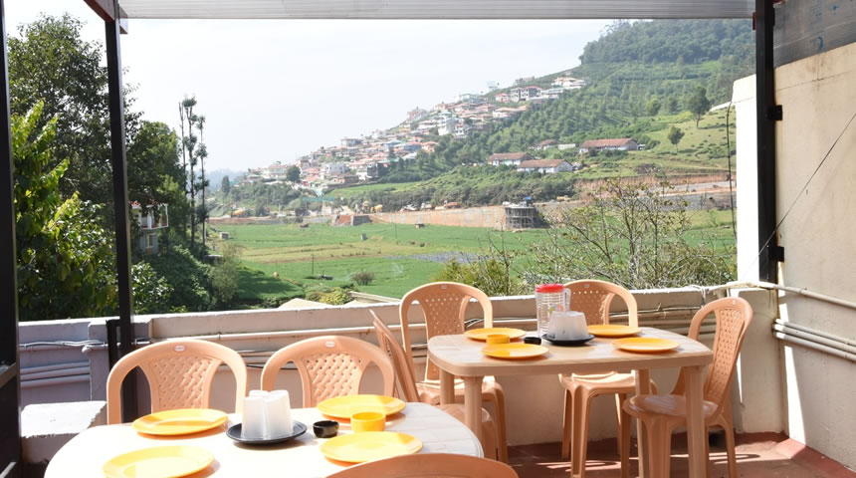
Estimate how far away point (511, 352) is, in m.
3.28
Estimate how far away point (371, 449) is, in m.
2.09
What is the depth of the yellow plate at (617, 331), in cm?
372.1
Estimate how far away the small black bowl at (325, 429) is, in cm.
221.1
